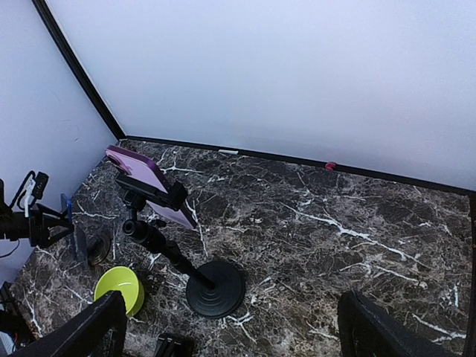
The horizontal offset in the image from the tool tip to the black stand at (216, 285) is 28 mm left.
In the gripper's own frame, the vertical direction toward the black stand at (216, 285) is down.
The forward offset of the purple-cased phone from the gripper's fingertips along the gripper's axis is 153 mm.
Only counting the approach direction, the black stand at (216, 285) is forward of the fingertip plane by 241 mm.
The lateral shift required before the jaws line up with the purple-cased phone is 90 mm left.
